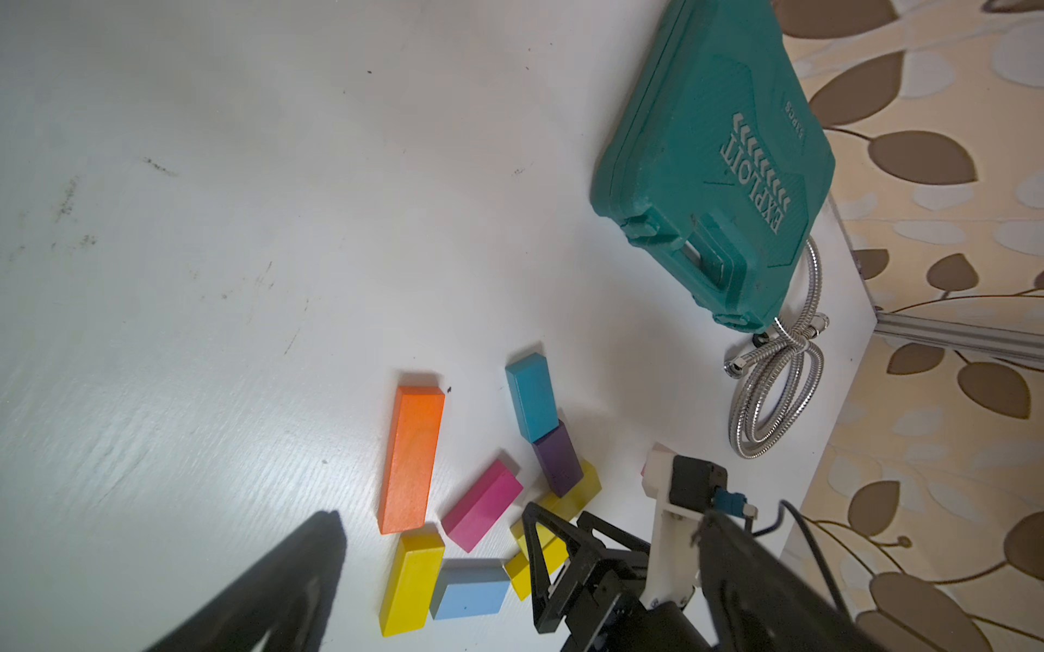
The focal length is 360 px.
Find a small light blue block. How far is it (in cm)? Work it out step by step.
Pixel: (527, 374)
Edges: (524, 358), (541, 437)
Span in pixels = √((541 − 524)² + (437 − 358)²) = 81 px
Actual span ≈ 6.5 cm
Distance = focal length × actual span ÷ span in pixels = 360 × 6.5 ÷ 81 = 28.9 cm
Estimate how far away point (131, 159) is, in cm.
15.6
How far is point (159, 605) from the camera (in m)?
0.191
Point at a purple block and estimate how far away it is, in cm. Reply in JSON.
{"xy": [560, 463], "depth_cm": 30.8}
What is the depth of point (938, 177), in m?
0.435
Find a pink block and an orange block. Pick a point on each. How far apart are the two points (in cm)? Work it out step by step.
Pink block: pixel (495, 492), depth ≈ 27.6 cm
Orange block: pixel (418, 401), depth ≈ 22.9 cm
Gap across the image ≈ 8.6 cm
Depth gap = 27.6 − 22.9 = 4.7 cm
Distance = √(gap across the image² + depth gap²) = √(8.6² + 4.7²) = 9.8 cm
